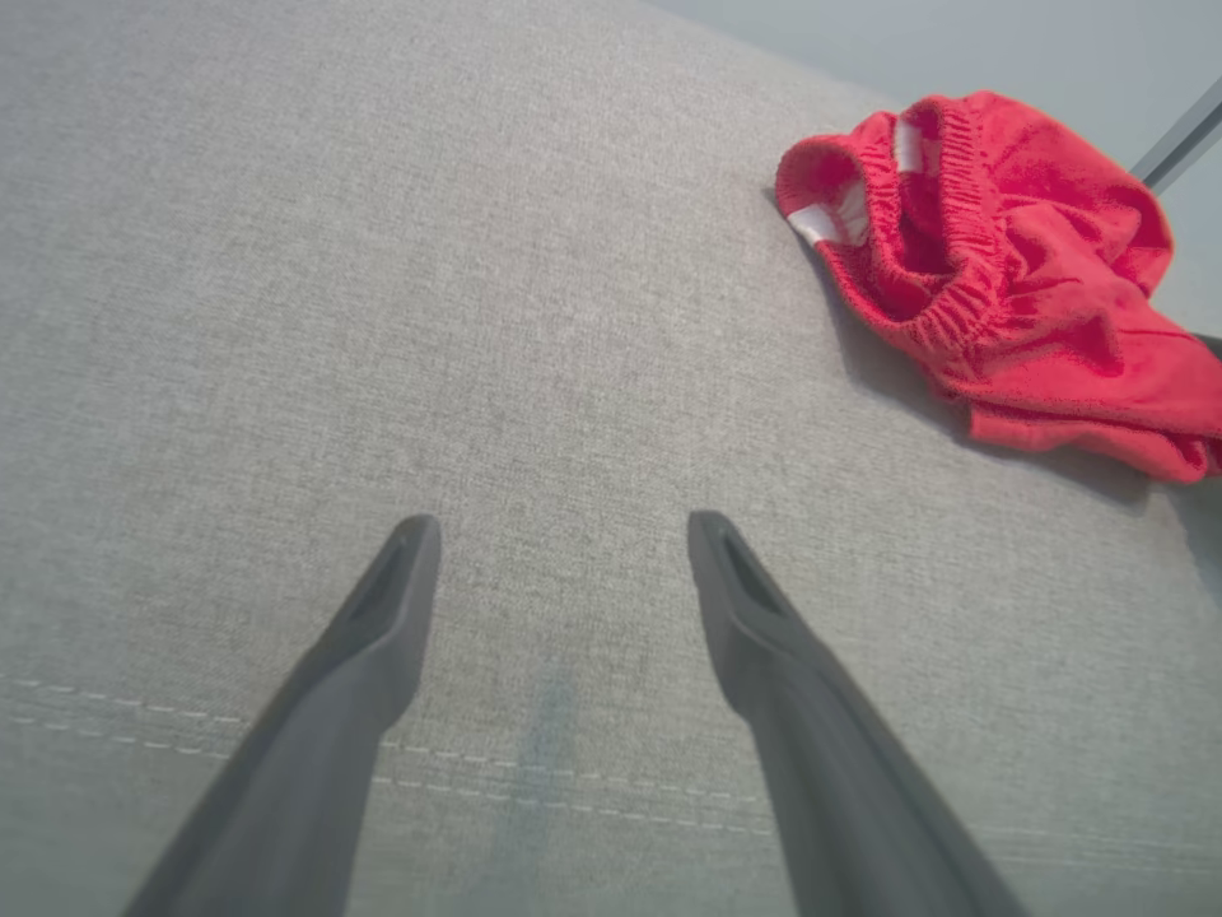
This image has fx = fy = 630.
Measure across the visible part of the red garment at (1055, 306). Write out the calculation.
Physical span ~ 17.1 cm
Endpoints: (873, 116), (1214, 473)
Span in pixels = sqrt((1214 - 873)**2 + (473 - 116)**2) = 494 px
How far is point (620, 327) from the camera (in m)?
0.184
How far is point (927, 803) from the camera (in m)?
0.059
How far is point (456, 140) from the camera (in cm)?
20.9
